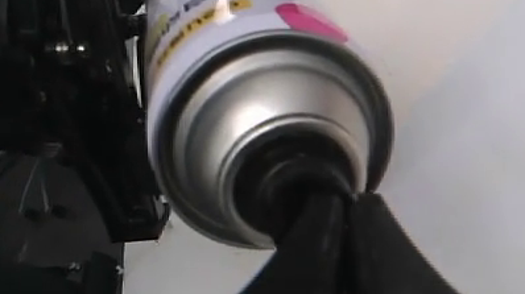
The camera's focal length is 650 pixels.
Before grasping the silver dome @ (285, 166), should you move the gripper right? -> nope
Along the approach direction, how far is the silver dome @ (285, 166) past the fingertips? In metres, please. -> 0.014
